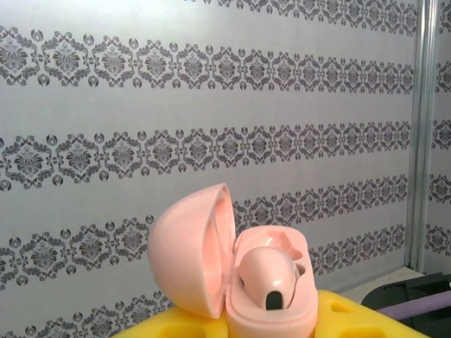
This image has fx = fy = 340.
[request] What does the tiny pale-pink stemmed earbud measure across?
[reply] Roughly 13 mm.
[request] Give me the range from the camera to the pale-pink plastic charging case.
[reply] Roughly 66 mm.
